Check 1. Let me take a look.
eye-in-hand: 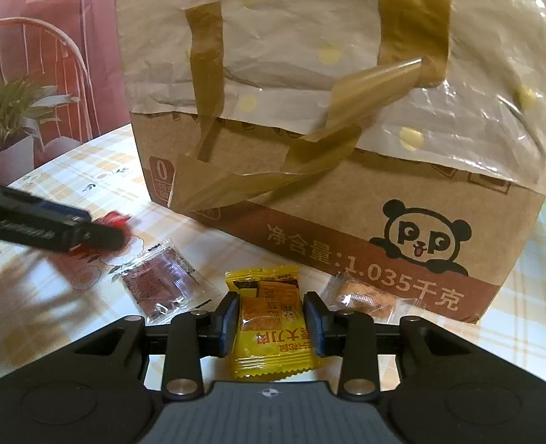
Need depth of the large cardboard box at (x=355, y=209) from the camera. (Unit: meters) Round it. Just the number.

0.15

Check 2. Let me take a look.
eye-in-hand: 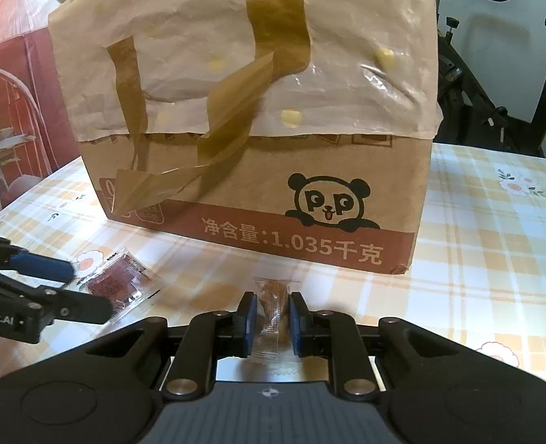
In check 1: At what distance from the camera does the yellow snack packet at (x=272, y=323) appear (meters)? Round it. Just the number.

0.13

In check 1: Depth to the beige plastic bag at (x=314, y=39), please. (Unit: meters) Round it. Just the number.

0.11

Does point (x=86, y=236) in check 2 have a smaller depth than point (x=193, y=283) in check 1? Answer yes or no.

no

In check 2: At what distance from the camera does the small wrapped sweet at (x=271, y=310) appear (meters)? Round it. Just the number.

0.13

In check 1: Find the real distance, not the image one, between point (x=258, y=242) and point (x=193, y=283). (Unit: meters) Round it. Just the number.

0.05

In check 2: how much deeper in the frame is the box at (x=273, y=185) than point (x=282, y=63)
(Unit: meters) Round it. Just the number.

0.05

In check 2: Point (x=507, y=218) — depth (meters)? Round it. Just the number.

0.21

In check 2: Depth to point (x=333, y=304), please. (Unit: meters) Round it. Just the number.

0.17

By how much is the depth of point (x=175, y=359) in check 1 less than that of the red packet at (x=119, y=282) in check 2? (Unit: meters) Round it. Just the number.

0.14

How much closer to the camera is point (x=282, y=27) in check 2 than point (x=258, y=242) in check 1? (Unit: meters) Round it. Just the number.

0.09

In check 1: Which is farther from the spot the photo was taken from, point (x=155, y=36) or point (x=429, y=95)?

point (x=155, y=36)

